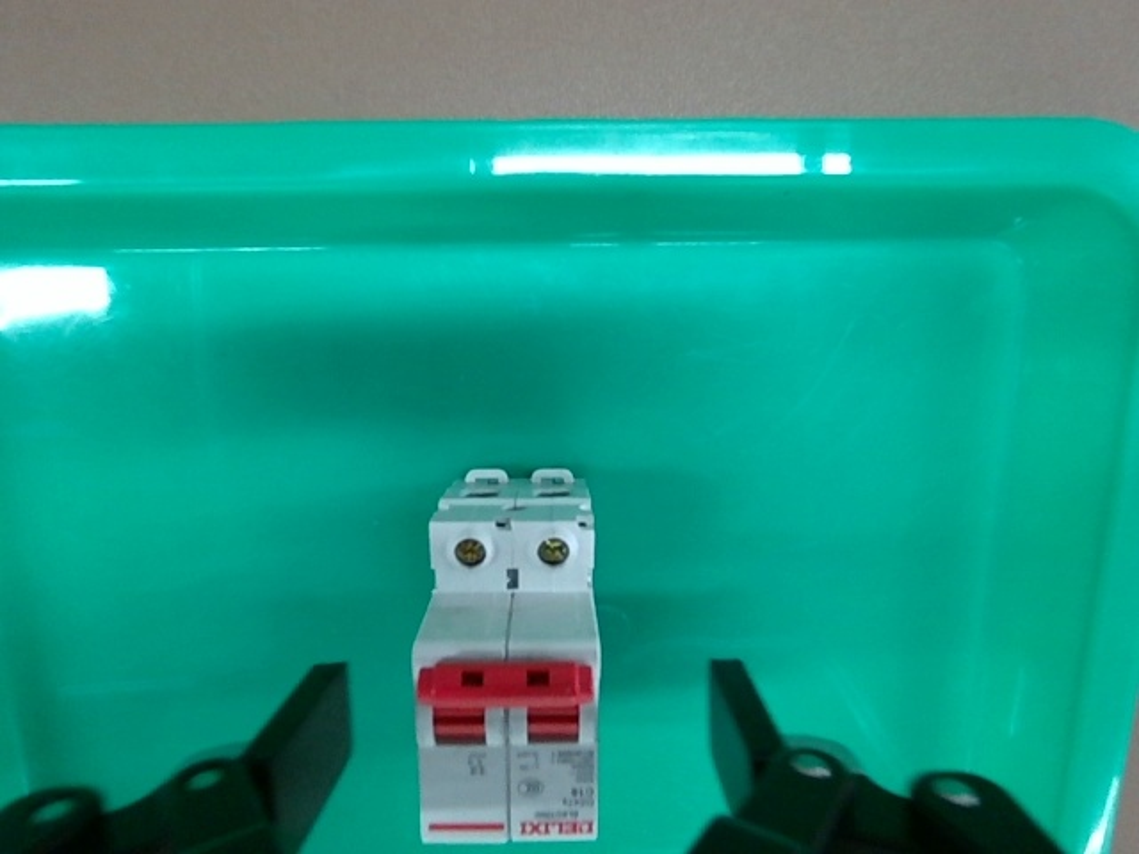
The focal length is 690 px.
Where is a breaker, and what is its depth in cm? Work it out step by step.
Pixel: (509, 684)
Endpoints: (413, 655), (598, 655)
Apparent size = 598 - 413 = 185 px
True size ≈ 3.6 cm
Distance from the camera = focal length · true size / apparent size = 690 · 3.6 / 185 = 13.4 cm
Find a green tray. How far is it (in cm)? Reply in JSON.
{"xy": [572, 152], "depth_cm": 14.1}
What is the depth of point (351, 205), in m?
0.155
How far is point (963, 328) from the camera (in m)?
0.182
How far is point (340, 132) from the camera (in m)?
0.138
